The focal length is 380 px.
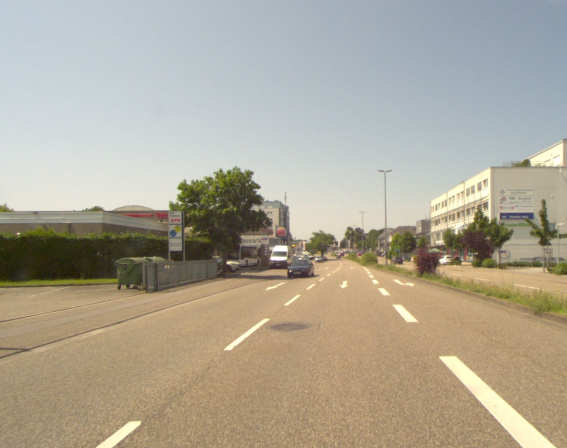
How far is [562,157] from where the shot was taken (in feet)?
169

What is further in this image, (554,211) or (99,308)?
(554,211)

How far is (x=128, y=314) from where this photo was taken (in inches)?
477

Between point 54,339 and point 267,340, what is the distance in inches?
183

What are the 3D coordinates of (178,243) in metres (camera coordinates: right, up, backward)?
(-6.12, -1.28, -24.72)

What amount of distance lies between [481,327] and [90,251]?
23040mm

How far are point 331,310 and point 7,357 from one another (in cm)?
739

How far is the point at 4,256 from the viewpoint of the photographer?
77.3ft

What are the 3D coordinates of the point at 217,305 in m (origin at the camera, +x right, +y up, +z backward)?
(-2.24, -2.94, -14.04)

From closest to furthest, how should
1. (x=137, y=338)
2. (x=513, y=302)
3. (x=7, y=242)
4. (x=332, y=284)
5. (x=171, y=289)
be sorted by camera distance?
(x=137, y=338) < (x=513, y=302) < (x=171, y=289) < (x=332, y=284) < (x=7, y=242)

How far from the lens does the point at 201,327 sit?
31.6ft

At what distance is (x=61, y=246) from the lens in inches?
959

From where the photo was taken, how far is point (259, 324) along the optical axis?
31.7ft

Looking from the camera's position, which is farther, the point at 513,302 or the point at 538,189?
the point at 538,189

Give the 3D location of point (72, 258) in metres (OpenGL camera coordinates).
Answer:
(-11.89, -2.15, -24.41)

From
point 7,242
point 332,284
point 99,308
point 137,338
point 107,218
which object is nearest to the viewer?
point 137,338

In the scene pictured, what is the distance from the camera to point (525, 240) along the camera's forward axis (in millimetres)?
50734

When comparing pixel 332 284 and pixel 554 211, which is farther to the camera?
pixel 554 211

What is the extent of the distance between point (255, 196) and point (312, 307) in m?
17.9

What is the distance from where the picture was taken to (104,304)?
47.2 feet

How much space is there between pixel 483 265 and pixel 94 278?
125 feet

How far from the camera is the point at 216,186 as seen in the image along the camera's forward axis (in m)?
27.7

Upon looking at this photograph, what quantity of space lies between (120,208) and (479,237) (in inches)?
1493
